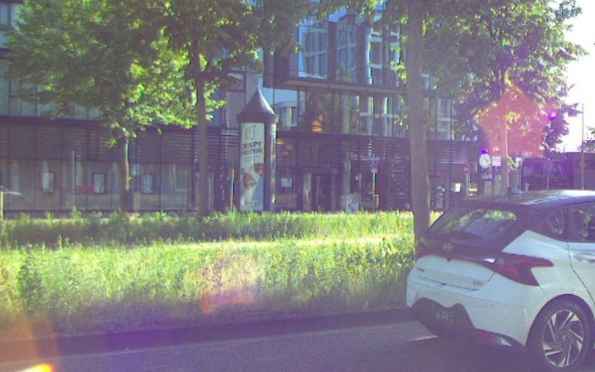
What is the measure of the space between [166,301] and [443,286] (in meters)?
2.95

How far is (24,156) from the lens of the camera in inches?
1656

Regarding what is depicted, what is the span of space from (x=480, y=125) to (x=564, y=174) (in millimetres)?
10036

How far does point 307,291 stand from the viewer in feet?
25.7

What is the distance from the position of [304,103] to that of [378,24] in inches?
1971

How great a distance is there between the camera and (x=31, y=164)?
42.2m

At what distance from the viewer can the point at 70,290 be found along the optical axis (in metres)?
7.55

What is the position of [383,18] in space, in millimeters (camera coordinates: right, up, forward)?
(1050, 1959, 8724)

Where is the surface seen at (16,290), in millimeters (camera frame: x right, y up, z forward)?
(-2448, -888, 6871)

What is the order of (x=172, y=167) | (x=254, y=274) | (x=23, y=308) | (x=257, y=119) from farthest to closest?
1. (x=172, y=167)
2. (x=257, y=119)
3. (x=254, y=274)
4. (x=23, y=308)

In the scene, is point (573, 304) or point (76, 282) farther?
point (76, 282)

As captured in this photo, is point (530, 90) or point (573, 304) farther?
point (530, 90)

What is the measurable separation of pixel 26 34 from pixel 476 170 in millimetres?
34114

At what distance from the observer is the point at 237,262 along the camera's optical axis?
9282 millimetres

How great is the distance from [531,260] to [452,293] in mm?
705

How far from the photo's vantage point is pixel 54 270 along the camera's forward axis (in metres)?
7.39

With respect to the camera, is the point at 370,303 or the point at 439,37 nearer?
the point at 370,303

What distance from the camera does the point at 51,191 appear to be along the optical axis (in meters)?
42.8

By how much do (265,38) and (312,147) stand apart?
3457 cm

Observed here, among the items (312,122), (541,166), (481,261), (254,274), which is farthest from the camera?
(312,122)

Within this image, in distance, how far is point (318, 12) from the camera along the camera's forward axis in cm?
911

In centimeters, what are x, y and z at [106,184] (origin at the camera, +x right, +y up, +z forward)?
(-1081, 7, 4384)

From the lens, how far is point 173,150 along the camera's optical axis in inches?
1763
